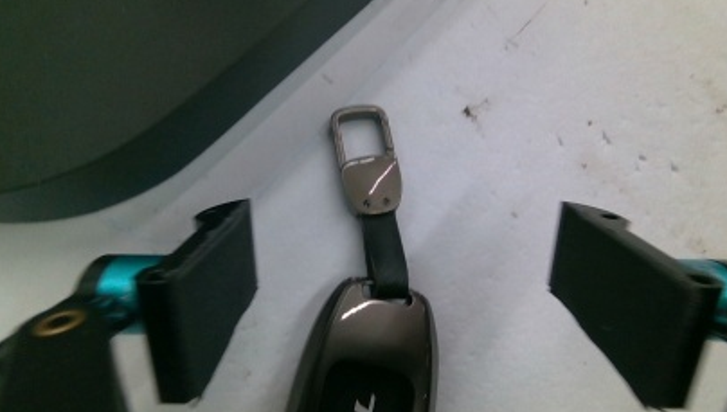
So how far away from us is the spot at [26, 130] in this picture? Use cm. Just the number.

13.3

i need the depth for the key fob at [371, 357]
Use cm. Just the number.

11.1

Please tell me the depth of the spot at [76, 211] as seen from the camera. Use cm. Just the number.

12.5

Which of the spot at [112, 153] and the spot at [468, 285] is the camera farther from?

spot at [468, 285]

